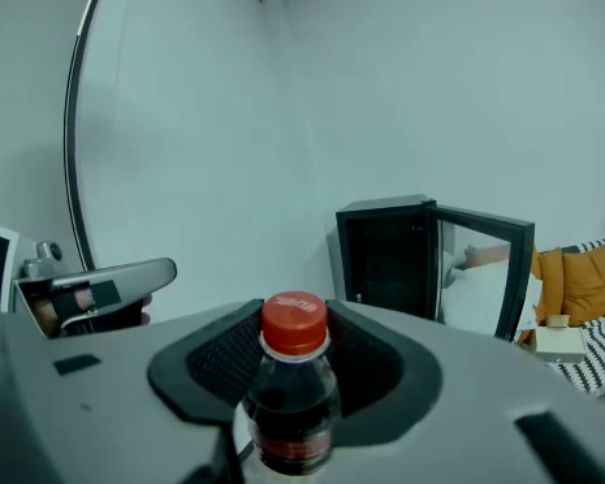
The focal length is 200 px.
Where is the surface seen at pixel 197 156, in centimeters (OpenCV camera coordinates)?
(-37.6, -29.2, 59.6)

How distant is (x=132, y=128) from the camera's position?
38.4 centimetres

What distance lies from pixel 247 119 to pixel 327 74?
600mm

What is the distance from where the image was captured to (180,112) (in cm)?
51.1

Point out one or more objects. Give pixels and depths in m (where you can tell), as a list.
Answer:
- fridge [385, 255]: 0.991 m
- bottle [294, 403]

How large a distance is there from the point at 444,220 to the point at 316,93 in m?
1.014

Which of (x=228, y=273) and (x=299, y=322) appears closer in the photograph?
(x=299, y=322)

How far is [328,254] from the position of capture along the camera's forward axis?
3.988 ft

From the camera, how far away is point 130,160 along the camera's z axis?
0.398 meters

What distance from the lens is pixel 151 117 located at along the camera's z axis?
429 millimetres

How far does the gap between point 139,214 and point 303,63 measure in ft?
4.182

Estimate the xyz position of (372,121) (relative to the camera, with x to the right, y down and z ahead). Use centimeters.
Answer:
(40.0, -65.0, 92.3)

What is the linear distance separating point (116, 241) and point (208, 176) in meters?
0.382

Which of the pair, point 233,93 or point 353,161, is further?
point 353,161

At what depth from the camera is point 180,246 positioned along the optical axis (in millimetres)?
553

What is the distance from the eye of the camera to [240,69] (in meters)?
0.741

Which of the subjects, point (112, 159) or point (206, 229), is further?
point (206, 229)

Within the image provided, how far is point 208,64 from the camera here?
1.893 feet
